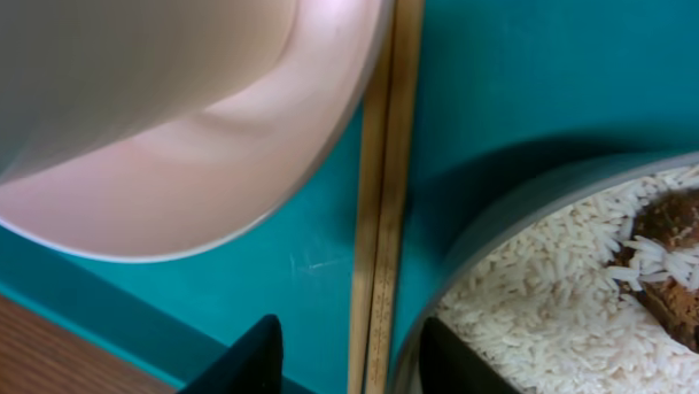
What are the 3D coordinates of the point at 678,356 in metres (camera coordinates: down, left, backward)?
(0.046, -0.095, -0.106)

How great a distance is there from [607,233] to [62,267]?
0.186 metres

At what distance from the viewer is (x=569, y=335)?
11.0cm

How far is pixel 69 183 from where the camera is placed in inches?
3.61

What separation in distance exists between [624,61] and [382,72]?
6.2 centimetres

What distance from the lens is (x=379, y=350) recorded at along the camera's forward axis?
0.126 meters

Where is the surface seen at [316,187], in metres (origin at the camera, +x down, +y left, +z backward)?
(-0.003, 0.011, -0.120)

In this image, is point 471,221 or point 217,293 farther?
point 217,293

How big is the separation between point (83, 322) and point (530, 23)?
17.3cm

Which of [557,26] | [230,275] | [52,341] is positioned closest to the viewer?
[557,26]

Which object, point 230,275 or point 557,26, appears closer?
point 557,26

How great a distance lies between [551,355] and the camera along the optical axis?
0.368 ft

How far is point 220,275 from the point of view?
137 mm

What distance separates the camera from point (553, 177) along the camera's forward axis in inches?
3.99

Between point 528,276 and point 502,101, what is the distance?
50 millimetres

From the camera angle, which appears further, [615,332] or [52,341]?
[52,341]

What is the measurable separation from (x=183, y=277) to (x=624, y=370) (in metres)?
0.150

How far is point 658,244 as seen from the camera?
9.4 centimetres

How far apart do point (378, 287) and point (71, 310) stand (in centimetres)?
11.1

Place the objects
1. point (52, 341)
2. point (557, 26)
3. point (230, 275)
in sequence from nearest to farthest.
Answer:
point (557, 26)
point (230, 275)
point (52, 341)

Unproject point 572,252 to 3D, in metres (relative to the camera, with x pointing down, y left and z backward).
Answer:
(0.015, -0.061, -0.102)

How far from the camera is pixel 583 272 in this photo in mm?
103

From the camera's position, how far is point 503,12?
0.097 metres
